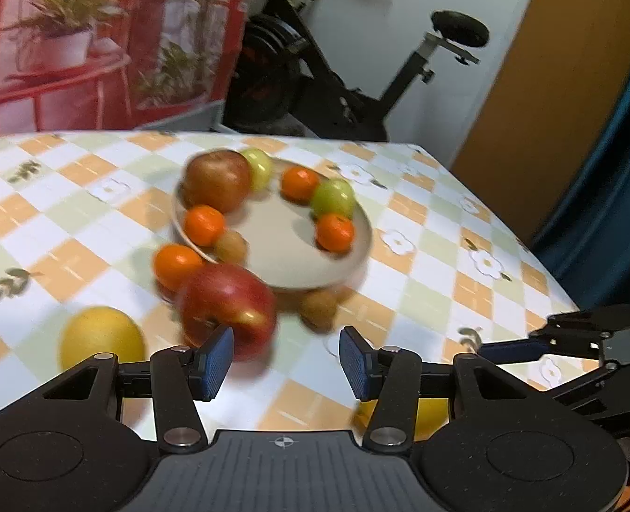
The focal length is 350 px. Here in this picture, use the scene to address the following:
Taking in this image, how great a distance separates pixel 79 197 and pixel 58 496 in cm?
33.6

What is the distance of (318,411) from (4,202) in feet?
1.173

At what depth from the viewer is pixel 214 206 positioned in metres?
0.303

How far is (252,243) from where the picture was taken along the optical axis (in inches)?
12.48

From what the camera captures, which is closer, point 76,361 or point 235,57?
point 76,361

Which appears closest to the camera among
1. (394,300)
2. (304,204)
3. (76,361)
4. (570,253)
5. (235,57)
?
(76,361)

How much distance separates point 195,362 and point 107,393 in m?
0.032

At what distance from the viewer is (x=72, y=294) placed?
219 mm

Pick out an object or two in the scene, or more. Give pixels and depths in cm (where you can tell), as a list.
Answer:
- tangerine (175,265): 24.0 cm
- red apple (228,307): 19.9 cm
- exercise bike (339,75)
- lemon (101,340): 15.5 cm
- beige plate (287,269): 30.7 cm

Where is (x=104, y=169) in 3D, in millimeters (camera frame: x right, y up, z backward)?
(-234, 97, -333)

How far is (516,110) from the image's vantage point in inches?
28.85

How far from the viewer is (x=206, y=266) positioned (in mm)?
216

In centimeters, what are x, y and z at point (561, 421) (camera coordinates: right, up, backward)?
(5.5, -3.6, -5.6)

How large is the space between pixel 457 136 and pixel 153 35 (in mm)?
1221

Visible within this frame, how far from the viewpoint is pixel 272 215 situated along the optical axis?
1.167ft

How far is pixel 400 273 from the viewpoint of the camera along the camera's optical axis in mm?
357

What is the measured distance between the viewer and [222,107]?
1302 millimetres

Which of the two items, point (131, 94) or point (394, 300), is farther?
point (131, 94)
